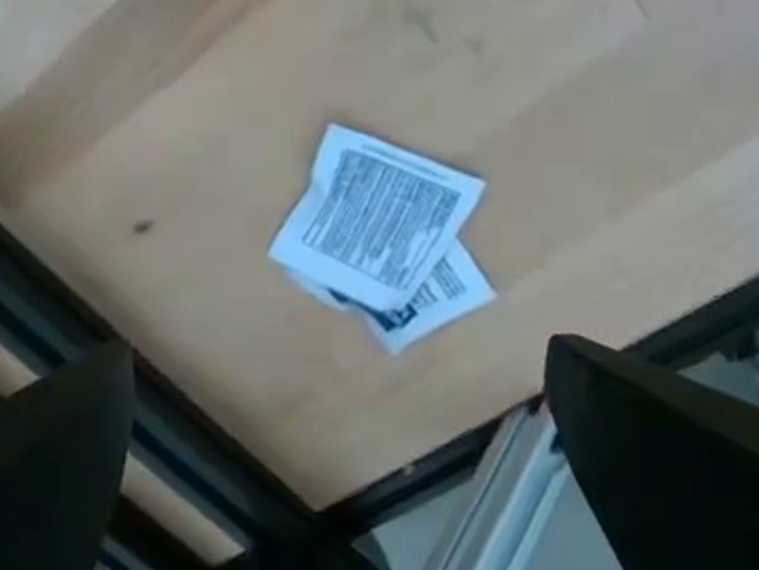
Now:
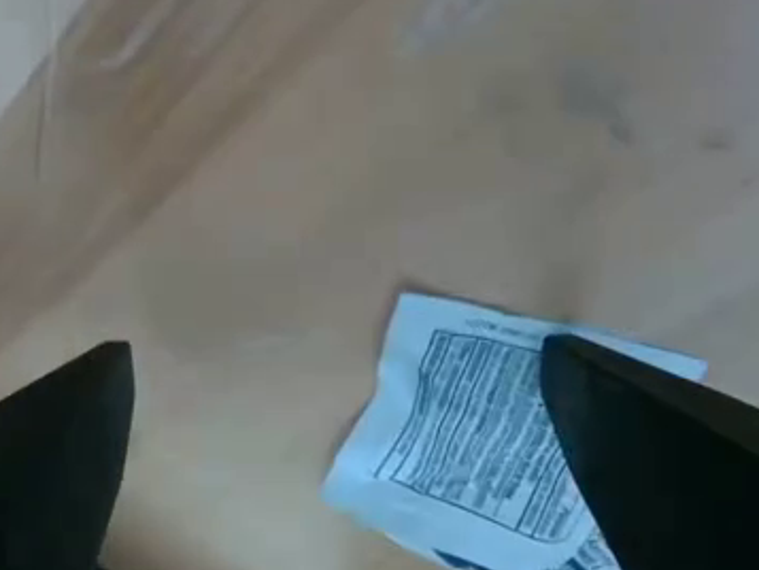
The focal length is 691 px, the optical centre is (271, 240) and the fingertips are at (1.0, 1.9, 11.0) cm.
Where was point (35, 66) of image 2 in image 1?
out of view
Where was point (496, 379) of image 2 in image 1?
[377, 184]
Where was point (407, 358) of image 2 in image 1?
[329, 165]
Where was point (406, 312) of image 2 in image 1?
[331, 136]
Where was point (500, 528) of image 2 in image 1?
[369, 278]
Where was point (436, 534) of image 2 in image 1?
[332, 280]
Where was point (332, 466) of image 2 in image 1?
[279, 233]
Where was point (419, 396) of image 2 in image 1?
[333, 191]
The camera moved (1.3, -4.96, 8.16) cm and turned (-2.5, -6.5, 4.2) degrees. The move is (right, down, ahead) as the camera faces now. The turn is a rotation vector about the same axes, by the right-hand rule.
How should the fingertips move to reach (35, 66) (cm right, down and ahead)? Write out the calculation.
Same point in image 1: out of view, so can't triangulate
Depth by eye: about 9.0 cm
Right of the camera = (x - centre x) * depth / focal length = (35 - 271) * 9.0 / 691 = -3.1 cm
Down from the camera = (y - centre y) * depth / focal length = (66 - 240) * 9.0 / 691 = -2.3 cm
From the fingertips = (right, down, depth) - fingertips = (-3.1, -2.3, 9.0) - (1.0, 1.9, 11.0) = (-4.1, -4.2, -2.0) cm
Between the fingers? no
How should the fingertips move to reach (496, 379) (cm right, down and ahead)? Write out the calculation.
Same point in image 1: (377, 184)
Lens distortion: small
Corrected for the turn = (377, 184) rotated by (2.5, 6.5, -4.2) degrees = (454, 141)
Disparity in y = 141 - 379 = -238 px
Pixels from centre = 141 - 240 = -99 px
Depth = (focal length * move down - pixels from centre * move ahead) / disparity = (691 * (-4.96) - (-99) * 8.16) / (-238) = (-3427.36 - (-807.84)) / (-238) = -2619.52 / (-238) = 11.0 cm
Right of the camera = (x - centre x) * depth / focal length = (496 - 271) * 11.0 / 691 = 3.6 cm
Down from the camera = (y - centre y) * depth / focal length = (379 - 240) * 11.0 / 691 = 2.2 cm
From the fingertips = (right, down, depth) - fingertips = (3.6, 2.2, 11.0) - (1.0, 1.9, 11.0) = (2.6, 0.3, 0.0) cm
Between the fingers? maybe
